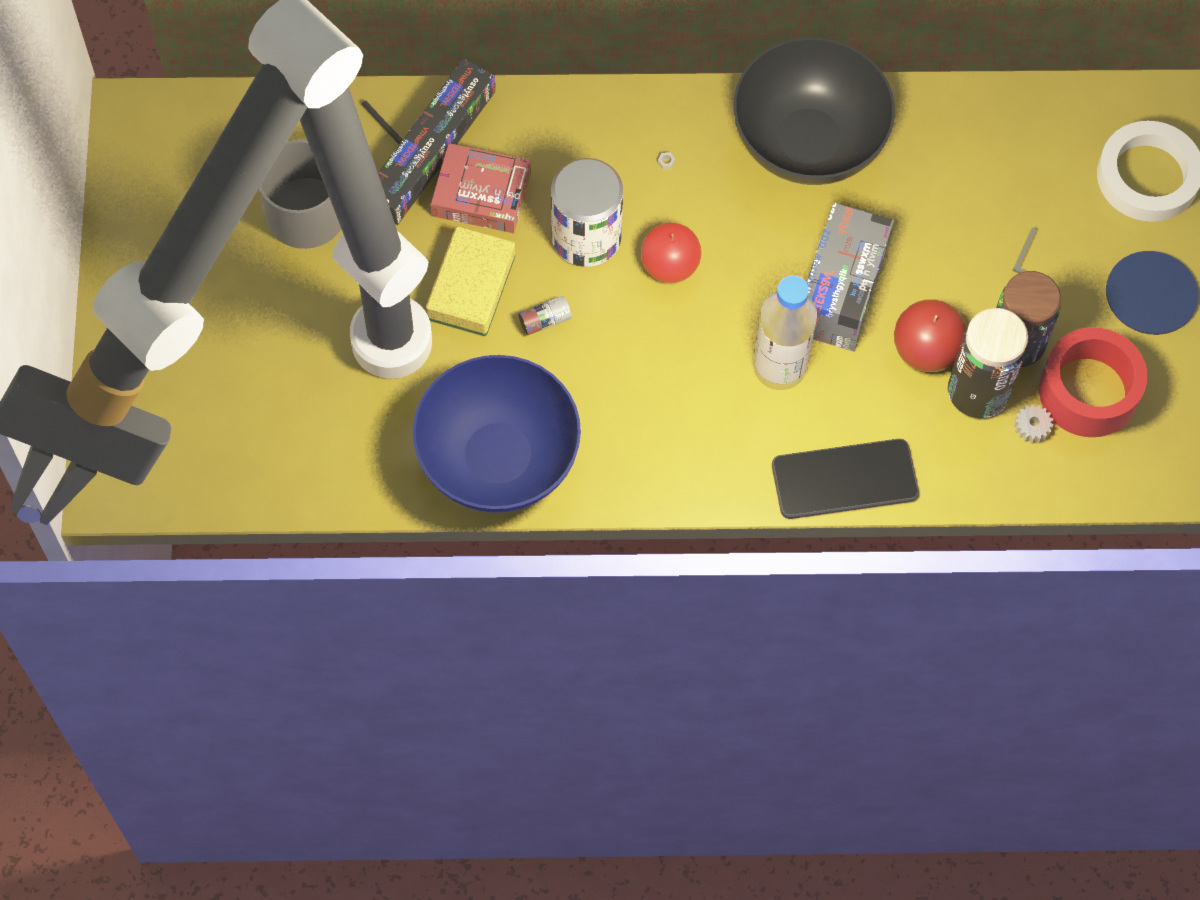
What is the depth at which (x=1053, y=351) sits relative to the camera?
2705 mm

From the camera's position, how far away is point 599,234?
8.938ft

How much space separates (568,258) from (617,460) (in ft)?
0.757

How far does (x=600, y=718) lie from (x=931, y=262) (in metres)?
0.594

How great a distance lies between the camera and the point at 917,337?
2.693 meters

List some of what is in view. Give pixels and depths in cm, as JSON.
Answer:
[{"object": "battery", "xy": [544, 315], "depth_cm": 274.1}, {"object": "can", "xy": [586, 212], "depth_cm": 269.2}]

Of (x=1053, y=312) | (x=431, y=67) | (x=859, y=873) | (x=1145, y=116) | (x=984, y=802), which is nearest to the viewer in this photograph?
(x=1053, y=312)

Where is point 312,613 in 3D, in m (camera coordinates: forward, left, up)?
(2.438, 0.265, -0.151)

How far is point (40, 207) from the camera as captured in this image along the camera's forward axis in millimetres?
2577

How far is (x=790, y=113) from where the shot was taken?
2863mm

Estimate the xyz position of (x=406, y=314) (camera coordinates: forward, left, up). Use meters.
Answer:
(2.660, 0.195, 0.136)

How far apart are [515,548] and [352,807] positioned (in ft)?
1.677

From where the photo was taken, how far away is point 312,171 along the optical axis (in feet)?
9.221

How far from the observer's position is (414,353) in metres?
2.711

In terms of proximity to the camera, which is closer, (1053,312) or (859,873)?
(1053,312)

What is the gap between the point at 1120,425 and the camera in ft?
8.898

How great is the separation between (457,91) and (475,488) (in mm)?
450

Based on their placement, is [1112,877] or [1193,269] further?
[1112,877]
